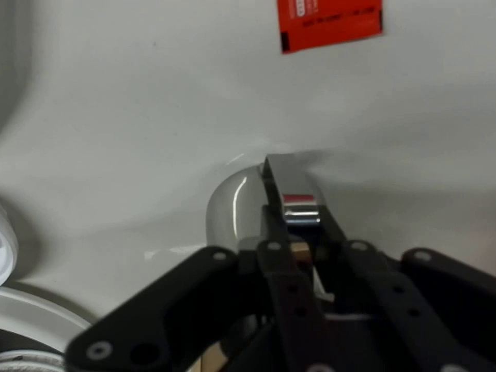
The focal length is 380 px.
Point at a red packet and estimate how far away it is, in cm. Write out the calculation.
Pixel: (319, 22)
Endpoints: (280, 26), (382, 23)
Size in the image = √((382 − 280)² + (26 − 23)²) = 102 px
True size ≈ 5.0 cm
Depth = focal length × true size ÷ size in the image = 380 × 5.0 ÷ 102 = 18.6 cm
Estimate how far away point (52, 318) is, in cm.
26.9
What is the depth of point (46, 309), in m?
0.269
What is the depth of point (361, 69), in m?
0.199
